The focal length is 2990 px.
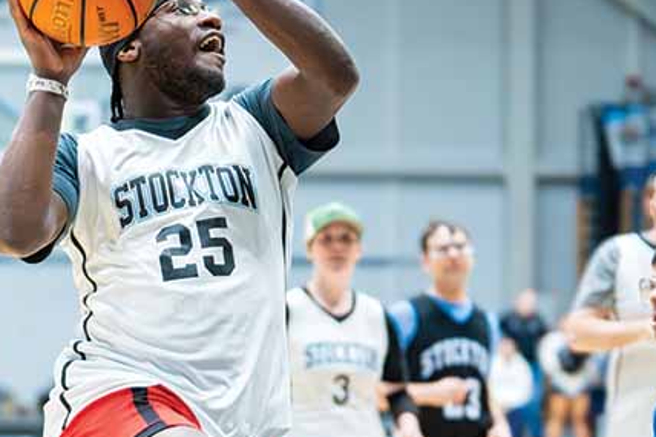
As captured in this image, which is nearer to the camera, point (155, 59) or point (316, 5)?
point (155, 59)

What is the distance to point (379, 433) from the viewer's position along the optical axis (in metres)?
13.3

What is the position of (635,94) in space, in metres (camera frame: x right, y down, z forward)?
(4.34, -1.76, 42.36)

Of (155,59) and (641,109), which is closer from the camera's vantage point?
(155,59)

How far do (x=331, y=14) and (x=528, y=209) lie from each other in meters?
3.89

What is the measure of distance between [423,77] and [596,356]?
8.00 metres

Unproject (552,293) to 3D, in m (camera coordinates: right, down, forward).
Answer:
(3.17, 1.06, 42.35)

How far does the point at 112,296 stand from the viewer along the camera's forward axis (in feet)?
22.7

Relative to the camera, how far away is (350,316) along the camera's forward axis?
1366 centimetres

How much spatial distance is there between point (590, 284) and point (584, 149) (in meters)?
29.7

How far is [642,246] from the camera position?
480 inches

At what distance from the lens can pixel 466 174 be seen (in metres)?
42.2

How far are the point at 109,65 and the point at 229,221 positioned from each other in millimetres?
821

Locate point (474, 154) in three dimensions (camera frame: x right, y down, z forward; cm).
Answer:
(208, -91, 4246)

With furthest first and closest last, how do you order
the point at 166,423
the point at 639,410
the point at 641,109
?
the point at 641,109
the point at 639,410
the point at 166,423

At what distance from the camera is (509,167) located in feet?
138

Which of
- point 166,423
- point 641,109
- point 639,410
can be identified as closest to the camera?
point 166,423

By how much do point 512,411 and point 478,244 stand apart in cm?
495

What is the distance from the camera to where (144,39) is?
7315mm

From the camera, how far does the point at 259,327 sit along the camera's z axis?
22.8ft

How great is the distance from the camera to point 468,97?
140 ft

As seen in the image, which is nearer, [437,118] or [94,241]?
[94,241]

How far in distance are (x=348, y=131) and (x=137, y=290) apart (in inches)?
1397
